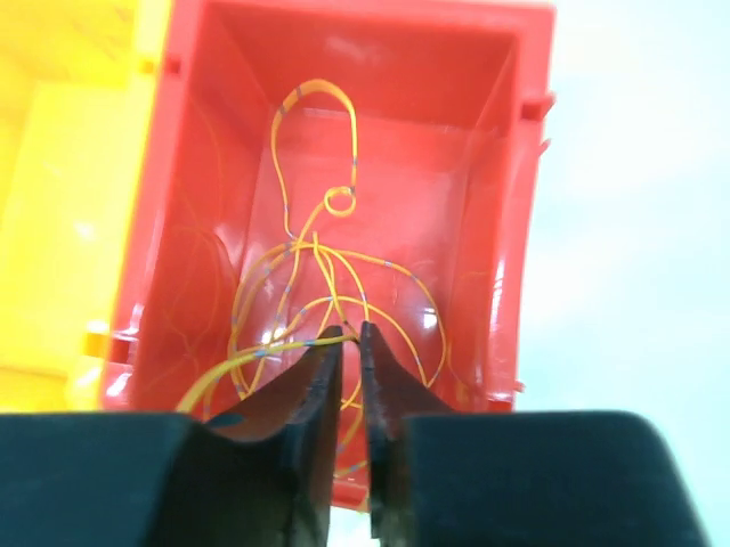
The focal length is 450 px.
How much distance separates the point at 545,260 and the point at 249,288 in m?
0.138

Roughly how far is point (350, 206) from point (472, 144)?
0.207 feet

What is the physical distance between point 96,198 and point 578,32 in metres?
0.248

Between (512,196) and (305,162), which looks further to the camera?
(305,162)

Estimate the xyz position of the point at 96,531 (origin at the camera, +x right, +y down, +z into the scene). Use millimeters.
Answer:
(-21, 19, 34)

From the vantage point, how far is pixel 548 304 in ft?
0.675

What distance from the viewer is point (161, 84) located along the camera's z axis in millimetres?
142

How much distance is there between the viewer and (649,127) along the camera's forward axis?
0.686ft

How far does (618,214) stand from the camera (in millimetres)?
207

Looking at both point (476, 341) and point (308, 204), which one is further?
point (308, 204)

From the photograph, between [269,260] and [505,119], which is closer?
[505,119]

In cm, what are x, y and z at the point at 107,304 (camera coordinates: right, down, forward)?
(-8.0, 0.9, 13.7)

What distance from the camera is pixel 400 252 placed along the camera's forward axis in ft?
0.682

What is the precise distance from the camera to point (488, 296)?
0.455 ft

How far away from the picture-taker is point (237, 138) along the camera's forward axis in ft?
0.607

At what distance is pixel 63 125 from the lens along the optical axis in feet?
0.733

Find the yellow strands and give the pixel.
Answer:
(314,268)

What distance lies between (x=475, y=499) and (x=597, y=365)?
0.194 metres
